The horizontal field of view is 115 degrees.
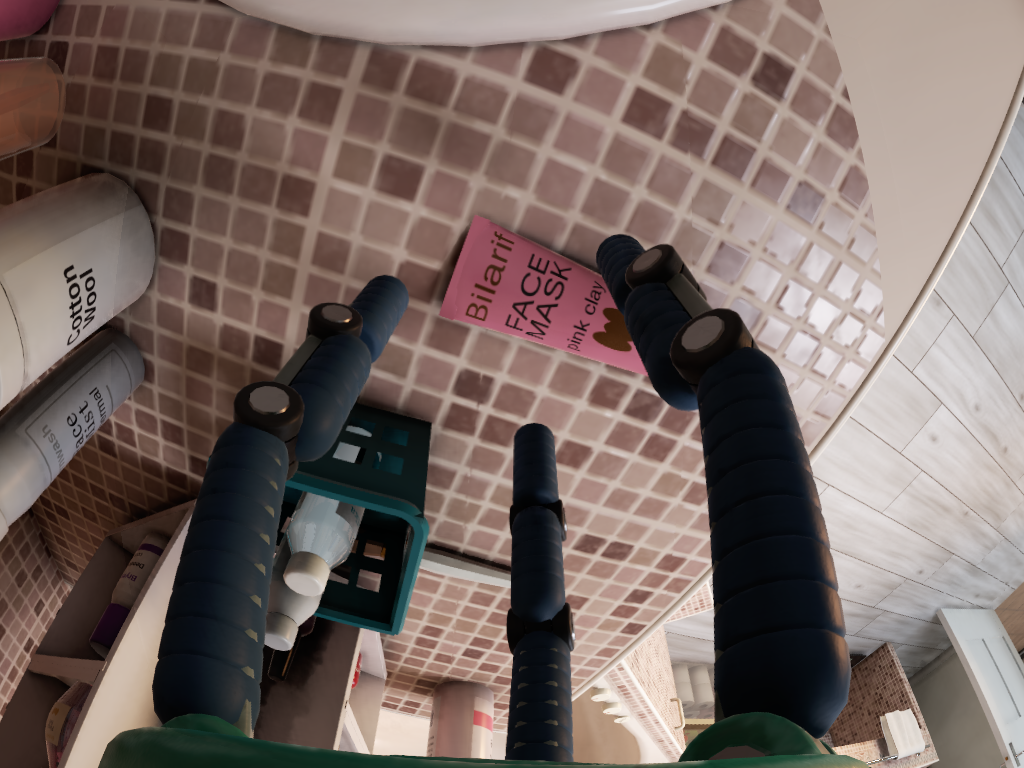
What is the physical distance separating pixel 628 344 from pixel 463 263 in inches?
3.17

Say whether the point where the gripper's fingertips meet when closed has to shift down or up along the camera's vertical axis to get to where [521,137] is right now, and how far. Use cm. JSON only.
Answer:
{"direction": "up", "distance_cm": 9.3}

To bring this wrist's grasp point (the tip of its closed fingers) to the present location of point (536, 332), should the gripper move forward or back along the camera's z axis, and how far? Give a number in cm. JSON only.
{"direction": "forward", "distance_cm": 5.7}

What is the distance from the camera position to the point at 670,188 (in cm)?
20.7

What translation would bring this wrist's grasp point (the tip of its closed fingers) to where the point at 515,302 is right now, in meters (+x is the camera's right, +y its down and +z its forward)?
(0.001, -0.025, 0.054)

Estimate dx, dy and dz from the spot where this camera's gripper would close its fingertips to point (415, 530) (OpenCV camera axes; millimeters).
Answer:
(-42, 74, 46)

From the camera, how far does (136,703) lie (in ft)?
0.646

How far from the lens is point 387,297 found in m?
0.152

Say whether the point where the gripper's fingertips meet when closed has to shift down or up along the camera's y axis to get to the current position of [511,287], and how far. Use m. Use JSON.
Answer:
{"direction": "up", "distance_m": 0.031}

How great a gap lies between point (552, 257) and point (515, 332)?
0.037 meters

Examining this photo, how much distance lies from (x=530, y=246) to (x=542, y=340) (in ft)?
0.138

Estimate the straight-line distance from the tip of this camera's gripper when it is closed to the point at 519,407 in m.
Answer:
0.105

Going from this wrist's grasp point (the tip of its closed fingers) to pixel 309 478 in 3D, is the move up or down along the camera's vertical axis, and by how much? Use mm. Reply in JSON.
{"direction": "down", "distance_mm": 51}

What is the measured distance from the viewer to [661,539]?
1.064 feet

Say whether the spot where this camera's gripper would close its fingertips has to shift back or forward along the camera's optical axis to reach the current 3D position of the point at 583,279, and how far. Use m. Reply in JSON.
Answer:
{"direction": "forward", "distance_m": 0.049}

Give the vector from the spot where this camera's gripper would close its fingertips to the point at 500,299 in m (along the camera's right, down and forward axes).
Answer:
(-0.005, -0.026, 0.055)

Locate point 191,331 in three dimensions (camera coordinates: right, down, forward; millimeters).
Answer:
(-180, -29, 247)

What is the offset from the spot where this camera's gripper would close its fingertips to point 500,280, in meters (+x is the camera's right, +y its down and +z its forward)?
(-0.005, -0.034, 0.053)

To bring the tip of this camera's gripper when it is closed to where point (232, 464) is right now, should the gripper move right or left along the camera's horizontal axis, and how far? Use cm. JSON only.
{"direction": "left", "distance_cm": 4.9}

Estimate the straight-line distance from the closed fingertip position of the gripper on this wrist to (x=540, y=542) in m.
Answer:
0.062
